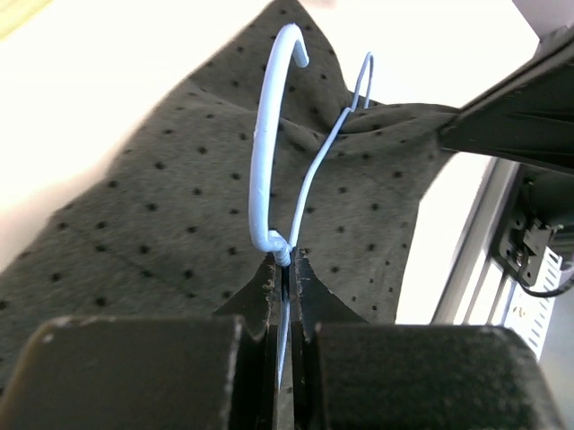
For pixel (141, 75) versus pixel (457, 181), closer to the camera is pixel (141, 75).
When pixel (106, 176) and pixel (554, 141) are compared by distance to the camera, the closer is pixel (554, 141).
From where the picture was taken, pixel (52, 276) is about 17.7 cm away.
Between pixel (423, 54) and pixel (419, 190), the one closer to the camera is pixel (419, 190).
